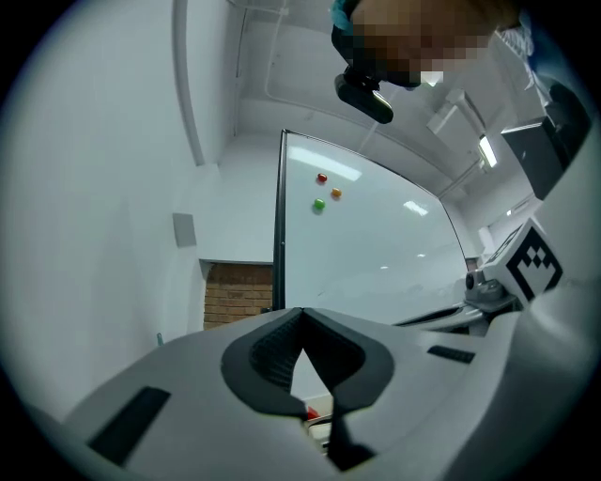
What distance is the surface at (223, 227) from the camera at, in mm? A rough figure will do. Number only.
977
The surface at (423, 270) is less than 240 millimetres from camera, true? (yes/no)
No.
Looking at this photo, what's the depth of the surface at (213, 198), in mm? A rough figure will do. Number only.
1033
